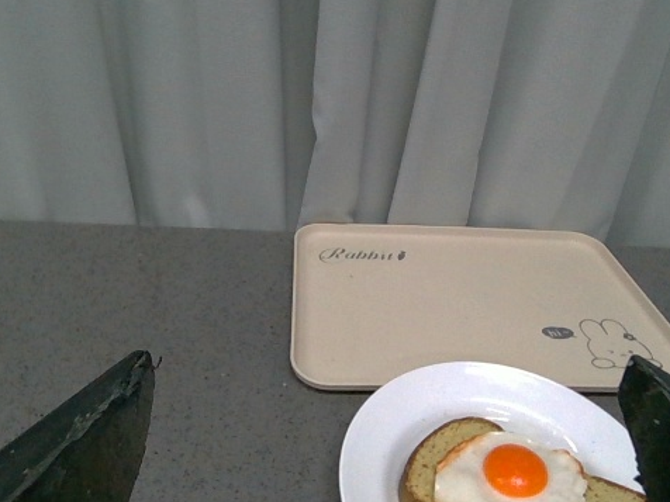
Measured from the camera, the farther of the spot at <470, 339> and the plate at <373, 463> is the spot at <470, 339>.
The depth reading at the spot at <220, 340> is 20.3 inches.
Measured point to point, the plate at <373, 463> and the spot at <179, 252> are 14.3 inches apart.
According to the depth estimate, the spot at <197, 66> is 23.4 inches from the camera.
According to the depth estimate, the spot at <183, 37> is 22.7 inches from the camera.
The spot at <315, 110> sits 23.6 inches from the camera.
